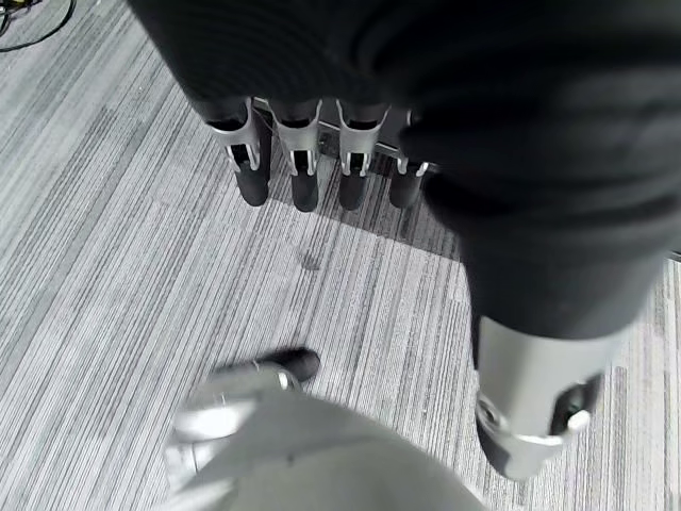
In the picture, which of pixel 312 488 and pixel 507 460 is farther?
pixel 312 488

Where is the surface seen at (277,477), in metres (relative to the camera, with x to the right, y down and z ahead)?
(-0.030, 0.087, 0.143)

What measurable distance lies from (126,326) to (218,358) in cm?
16.0

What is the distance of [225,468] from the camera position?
0.167 m

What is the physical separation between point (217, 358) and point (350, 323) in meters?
0.240

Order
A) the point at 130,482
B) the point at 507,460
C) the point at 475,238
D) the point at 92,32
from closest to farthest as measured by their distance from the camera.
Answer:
1. the point at 475,238
2. the point at 507,460
3. the point at 130,482
4. the point at 92,32

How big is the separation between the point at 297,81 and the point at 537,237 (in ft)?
0.192

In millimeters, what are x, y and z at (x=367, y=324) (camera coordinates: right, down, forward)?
(39, 93, 629)

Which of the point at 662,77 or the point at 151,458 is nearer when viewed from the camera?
the point at 662,77

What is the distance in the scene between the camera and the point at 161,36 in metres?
0.071

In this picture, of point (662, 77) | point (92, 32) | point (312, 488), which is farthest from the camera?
point (92, 32)

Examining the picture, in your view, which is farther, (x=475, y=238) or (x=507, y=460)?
(x=507, y=460)

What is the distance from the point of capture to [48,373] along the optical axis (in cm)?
52.2

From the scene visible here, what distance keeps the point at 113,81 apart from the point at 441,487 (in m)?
0.865

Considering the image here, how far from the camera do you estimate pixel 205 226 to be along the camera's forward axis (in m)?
0.618

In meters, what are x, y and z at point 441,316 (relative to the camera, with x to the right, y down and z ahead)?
(0.187, 0.083, 0.662)

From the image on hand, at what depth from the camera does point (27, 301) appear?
53.9 cm

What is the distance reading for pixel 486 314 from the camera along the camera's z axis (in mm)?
81

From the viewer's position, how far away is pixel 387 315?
2.103 ft

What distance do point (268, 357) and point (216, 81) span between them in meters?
0.544

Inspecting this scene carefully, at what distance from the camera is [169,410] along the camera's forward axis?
538 millimetres

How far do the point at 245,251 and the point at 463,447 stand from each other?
21.23 inches

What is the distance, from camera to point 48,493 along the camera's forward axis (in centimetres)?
48.7
